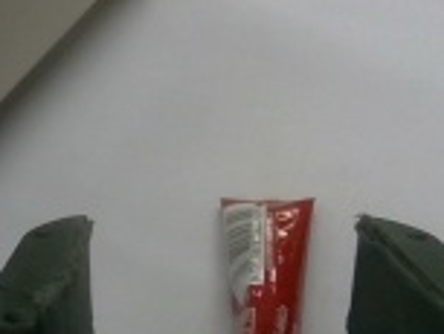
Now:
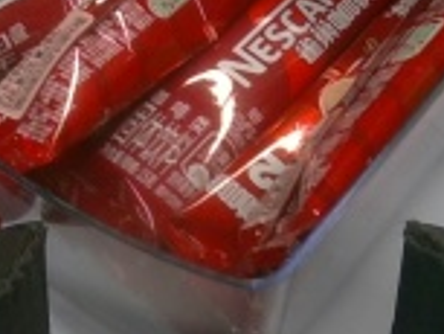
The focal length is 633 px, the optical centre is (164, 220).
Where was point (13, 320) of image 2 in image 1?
on the gripper
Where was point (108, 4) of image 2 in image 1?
out of view
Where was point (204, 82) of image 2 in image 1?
out of view
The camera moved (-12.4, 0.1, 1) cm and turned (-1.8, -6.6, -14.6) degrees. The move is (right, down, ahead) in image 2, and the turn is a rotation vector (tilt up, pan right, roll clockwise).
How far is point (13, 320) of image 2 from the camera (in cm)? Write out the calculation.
Match in image 1: it moves with the camera, so can't triangulate
Depth ≈ 8.0 cm
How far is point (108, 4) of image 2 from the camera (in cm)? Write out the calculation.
Match in image 1: out of view, so can't triangulate
Depth ≈ 12.3 cm
